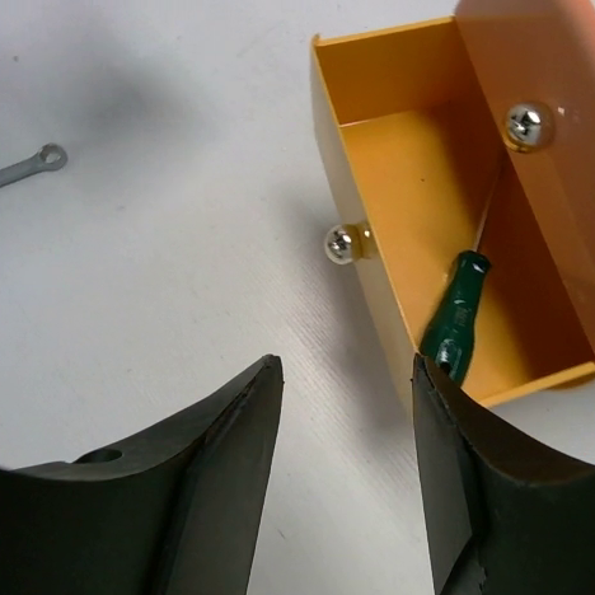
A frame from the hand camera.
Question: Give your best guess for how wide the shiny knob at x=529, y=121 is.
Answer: 2.1 centimetres

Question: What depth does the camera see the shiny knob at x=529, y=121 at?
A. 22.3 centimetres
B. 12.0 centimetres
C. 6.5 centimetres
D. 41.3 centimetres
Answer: A.

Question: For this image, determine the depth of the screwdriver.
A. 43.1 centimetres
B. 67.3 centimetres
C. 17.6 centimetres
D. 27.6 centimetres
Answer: D.

